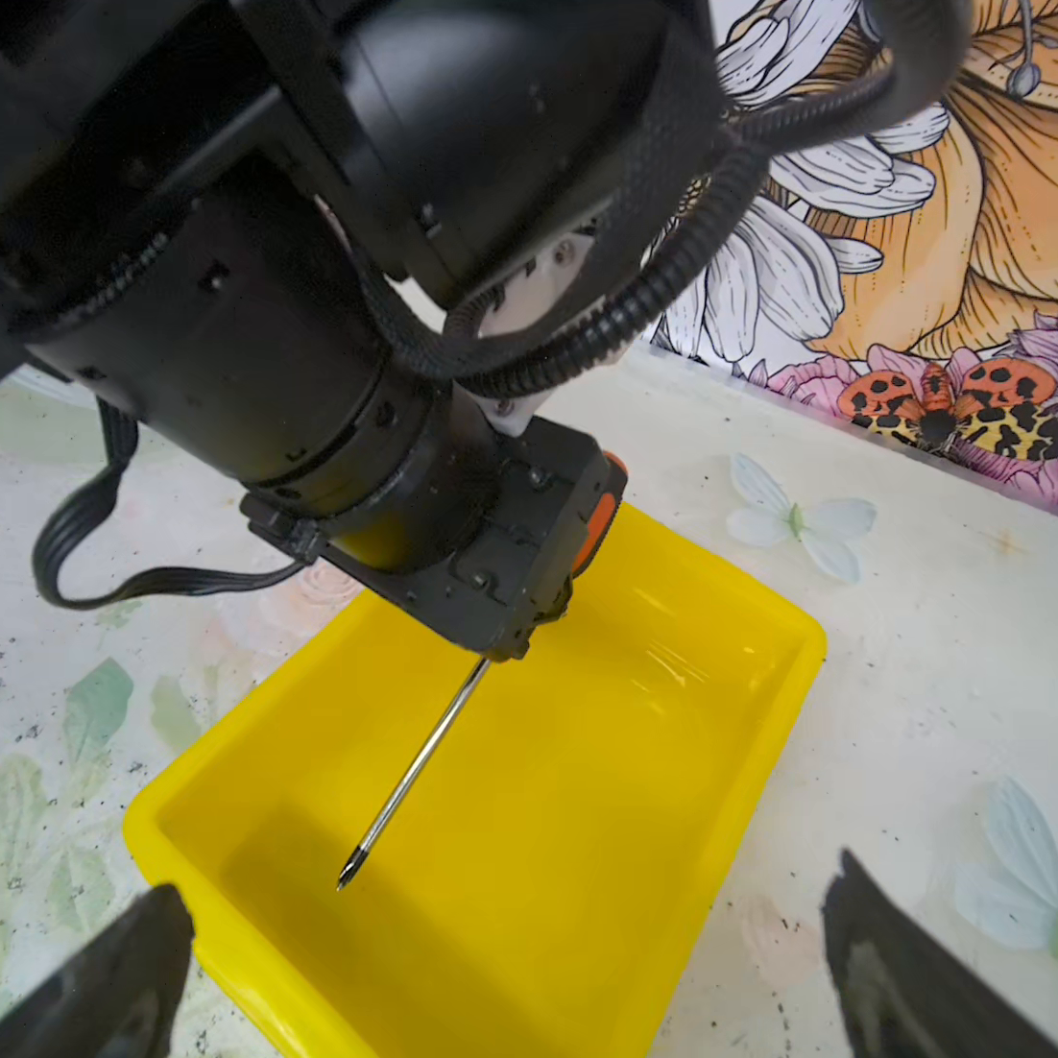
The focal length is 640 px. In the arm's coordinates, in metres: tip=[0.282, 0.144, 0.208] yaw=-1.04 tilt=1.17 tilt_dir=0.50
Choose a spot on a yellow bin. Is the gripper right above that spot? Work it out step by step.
Yellow bin: pixel (491, 966)
Spot straight below the gripper: (463, 1046)
Offset right in the picture ~ 0.010 m
Offset up in the picture ~ 0.025 m
Picture right, in the arm's axes = (cos(yaw), sin(yaw)) = (cos(-1.04), sin(-1.04)) = (0.506, -0.862)
Picture up, in the arm's axes = (-sin(yaw), cos(yaw)) = (0.862, 0.506)
Move = offset right * picture right + offset up * picture up = 0.010 * (0.506, -0.862) + 0.025 * (0.862, 0.506) = (0.027, 0.004) m
New position = tip + move = (0.282, 0.144) + (0.027, 0.004) = (0.309, 0.148) m
Length of the move = sqrt(0.027**2 + 0.004**2) = 0.027 m
Lined up (within 0.02 m)? 0.027 >= 0.02, so no
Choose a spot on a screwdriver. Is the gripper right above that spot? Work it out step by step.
Screwdriver: pixel (363, 850)
Spot straight below the gripper: (463, 1046)
Offset right in the picture ~ -0.046 m
Offset up in the picture ~ 0.064 m
Picture right, in the arm's axes = (cos(yaw), sin(yaw)) = (cos(-1.04), sin(-1.04)) = (0.506, -0.862)
Picture up, in the arm's axes = (-sin(yaw), cos(yaw)) = (0.862, 0.506)
Move = offset right * picture right + offset up * picture up = -0.046 * (0.506, -0.862) + 0.064 * (0.862, 0.506) = (0.032, 0.072) m
New position = tip + move = (0.282, 0.144) + (0.032, 0.072) = (0.314, 0.216) m
Length of the move = sqrt(0.032**2 + 0.072**2) = 0.079 m
Lined up (within 0.02 m)? 0.079 >= 0.02, so no
